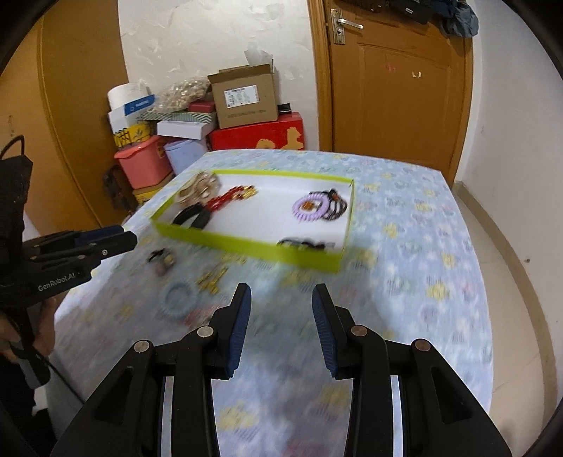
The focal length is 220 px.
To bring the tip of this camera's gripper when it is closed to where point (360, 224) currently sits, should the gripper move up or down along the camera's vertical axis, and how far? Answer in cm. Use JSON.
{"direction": "up", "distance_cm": 5.2}

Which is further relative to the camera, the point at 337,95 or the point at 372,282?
the point at 337,95

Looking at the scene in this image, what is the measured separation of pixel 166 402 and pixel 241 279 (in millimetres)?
157

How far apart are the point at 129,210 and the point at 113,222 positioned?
108mm

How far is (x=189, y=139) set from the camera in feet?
2.44

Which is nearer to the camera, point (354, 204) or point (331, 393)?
point (331, 393)

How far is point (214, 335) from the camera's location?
0.242 feet

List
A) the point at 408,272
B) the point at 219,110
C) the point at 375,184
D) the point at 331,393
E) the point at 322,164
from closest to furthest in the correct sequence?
the point at 331,393, the point at 408,272, the point at 375,184, the point at 322,164, the point at 219,110

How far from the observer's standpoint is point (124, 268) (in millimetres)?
263

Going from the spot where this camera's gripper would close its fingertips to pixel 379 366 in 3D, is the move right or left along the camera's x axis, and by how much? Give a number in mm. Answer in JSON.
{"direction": "right", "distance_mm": 31}

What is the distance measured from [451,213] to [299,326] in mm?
298

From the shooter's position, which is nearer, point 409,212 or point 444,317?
point 444,317

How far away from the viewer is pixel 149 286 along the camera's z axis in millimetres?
236

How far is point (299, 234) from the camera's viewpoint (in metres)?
0.27

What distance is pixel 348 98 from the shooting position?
0.80 meters

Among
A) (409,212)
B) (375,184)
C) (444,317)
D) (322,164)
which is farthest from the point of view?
(322,164)

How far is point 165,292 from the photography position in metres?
0.22

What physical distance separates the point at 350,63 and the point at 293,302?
3.237 feet

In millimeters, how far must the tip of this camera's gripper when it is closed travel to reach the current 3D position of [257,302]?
90

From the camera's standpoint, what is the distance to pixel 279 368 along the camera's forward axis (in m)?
0.16

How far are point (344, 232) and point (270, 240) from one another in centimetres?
9.4

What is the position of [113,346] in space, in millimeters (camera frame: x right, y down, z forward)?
(-195, 129, 172)

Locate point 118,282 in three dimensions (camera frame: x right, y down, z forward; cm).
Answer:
(-23.3, 6.7, 24.3)

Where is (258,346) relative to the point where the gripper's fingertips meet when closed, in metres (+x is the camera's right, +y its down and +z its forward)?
(-0.020, 0.063, 0.048)

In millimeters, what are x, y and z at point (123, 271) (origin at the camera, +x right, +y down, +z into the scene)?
(-233, 53, 259)

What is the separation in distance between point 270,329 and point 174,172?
3.138 feet

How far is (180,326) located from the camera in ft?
0.64
